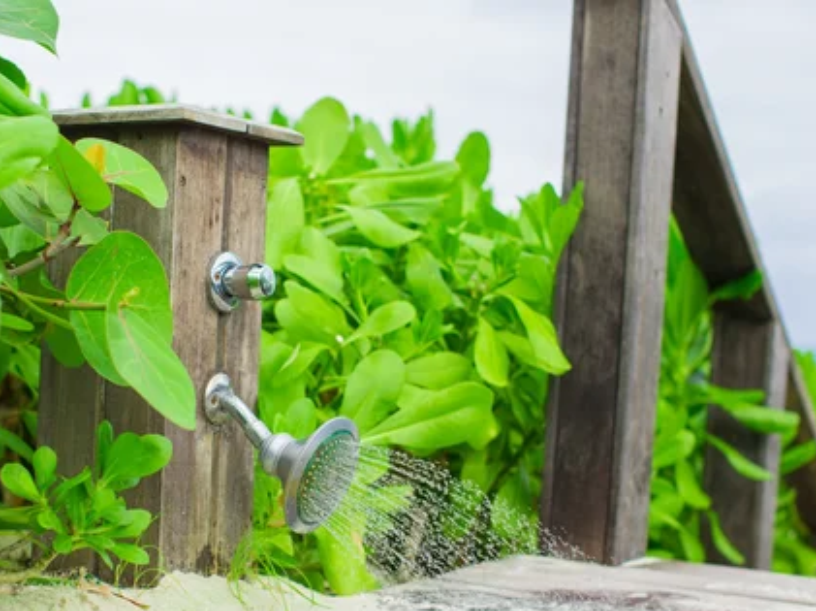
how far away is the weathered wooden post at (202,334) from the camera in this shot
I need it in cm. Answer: 147.4 centimeters.
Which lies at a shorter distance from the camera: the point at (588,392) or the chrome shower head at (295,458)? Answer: The chrome shower head at (295,458).
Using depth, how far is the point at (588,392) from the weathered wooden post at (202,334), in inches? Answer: 22.7 inches.
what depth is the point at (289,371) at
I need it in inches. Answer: 64.5 inches.
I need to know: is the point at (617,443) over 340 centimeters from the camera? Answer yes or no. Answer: No.
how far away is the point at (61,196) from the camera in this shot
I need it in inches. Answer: 52.5 inches.
